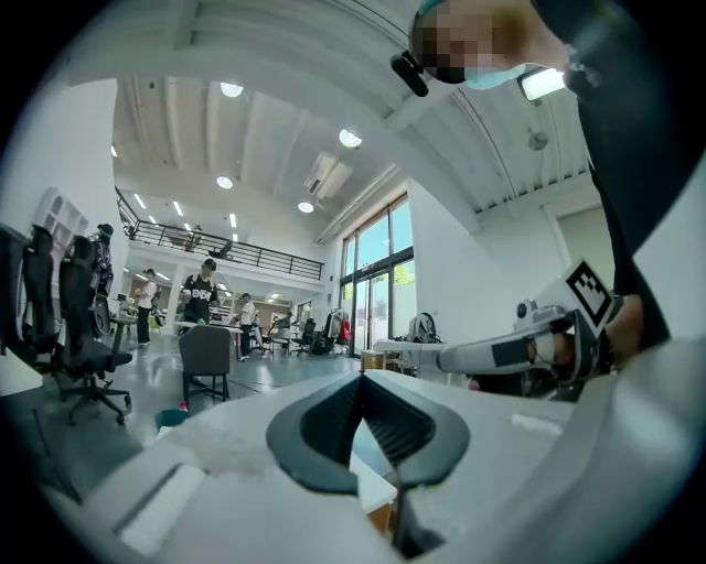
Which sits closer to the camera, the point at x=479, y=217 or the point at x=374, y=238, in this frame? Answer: point at x=479, y=217
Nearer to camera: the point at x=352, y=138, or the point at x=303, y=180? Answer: point at x=352, y=138
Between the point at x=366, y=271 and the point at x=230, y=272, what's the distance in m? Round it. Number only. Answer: 4.4
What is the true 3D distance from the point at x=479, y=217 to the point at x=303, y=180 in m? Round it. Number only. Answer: 5.1
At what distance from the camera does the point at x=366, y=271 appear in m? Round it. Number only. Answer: 4.7
